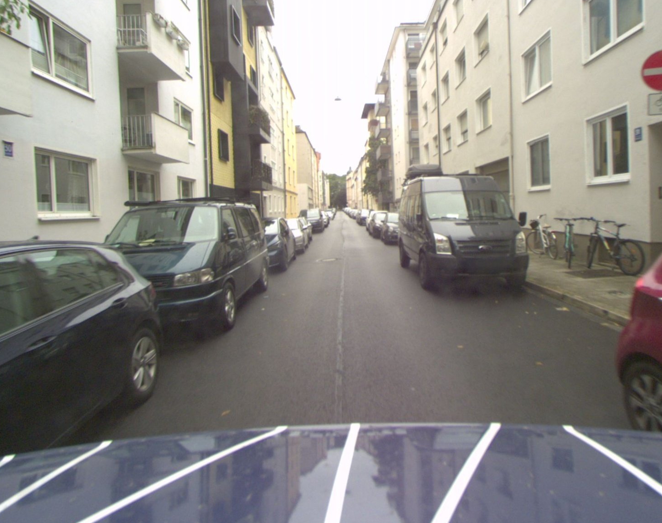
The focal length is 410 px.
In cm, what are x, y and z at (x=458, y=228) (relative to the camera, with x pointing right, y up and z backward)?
(240, 62, -758)

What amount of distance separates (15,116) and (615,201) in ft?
34.9

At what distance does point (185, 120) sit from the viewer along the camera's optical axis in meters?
16.1

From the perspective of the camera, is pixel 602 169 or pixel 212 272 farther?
pixel 602 169

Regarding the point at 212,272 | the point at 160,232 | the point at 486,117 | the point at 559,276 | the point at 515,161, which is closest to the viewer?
the point at 212,272

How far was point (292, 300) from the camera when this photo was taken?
8.29m

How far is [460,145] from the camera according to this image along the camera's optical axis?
19.9 metres

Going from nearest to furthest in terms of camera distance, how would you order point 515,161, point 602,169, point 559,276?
point 559,276 < point 602,169 < point 515,161

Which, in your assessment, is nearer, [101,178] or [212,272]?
[212,272]

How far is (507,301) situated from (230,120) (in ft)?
59.4

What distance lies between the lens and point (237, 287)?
651 cm

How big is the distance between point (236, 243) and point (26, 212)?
162 inches

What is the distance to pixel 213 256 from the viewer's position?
230 inches

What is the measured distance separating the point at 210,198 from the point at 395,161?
1284 inches

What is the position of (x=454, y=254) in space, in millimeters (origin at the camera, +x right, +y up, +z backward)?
(2200, 132, -7199)

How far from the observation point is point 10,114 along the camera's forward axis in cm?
615

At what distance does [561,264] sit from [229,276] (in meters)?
7.20

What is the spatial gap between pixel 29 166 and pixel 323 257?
9.29 metres

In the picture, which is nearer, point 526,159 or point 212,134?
point 526,159

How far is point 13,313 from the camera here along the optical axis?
2601 millimetres

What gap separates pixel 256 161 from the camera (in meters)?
24.9

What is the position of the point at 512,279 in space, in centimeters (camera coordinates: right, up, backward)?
(323, -31, -722)

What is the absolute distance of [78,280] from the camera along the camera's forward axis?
336cm
